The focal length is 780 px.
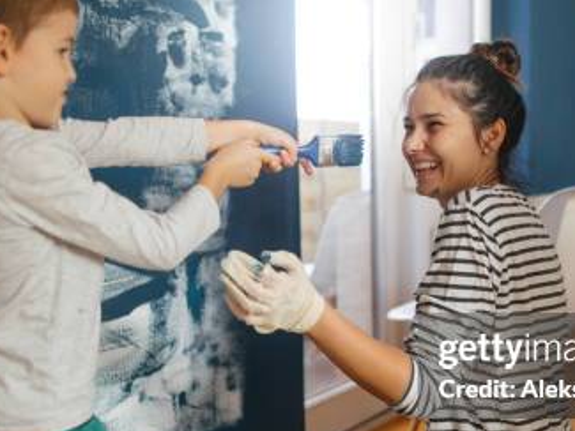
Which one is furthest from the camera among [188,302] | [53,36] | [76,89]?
[188,302]

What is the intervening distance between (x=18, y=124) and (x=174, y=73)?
0.78 m

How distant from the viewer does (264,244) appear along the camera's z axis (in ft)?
6.32

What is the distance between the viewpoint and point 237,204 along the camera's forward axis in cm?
185

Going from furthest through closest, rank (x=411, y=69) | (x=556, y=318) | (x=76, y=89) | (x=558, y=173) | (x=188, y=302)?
(x=558, y=173)
(x=411, y=69)
(x=188, y=302)
(x=76, y=89)
(x=556, y=318)

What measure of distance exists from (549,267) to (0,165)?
0.73m

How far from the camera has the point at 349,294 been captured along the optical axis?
2.64 meters

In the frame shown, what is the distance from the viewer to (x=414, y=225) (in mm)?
2841

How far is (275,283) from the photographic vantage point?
94cm

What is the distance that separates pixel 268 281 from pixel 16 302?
0.97 feet

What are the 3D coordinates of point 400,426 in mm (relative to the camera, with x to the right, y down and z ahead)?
(409, 763, 2754)

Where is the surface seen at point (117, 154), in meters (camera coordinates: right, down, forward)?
(-0.24, -0.09, 1.13)

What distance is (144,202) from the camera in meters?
1.60

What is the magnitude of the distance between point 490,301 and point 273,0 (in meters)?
1.14

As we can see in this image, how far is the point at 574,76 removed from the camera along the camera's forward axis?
3.66 meters

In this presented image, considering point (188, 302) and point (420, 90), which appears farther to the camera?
point (188, 302)

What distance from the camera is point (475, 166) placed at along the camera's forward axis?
47.6 inches

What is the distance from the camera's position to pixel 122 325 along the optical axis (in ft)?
5.15

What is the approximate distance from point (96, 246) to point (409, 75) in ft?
6.88

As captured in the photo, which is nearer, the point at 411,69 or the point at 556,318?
the point at 556,318

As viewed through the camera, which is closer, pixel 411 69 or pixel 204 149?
pixel 204 149

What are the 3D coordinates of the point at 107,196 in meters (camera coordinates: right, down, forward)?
(-0.21, -0.02, 0.91)

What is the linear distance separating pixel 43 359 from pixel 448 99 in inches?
27.5
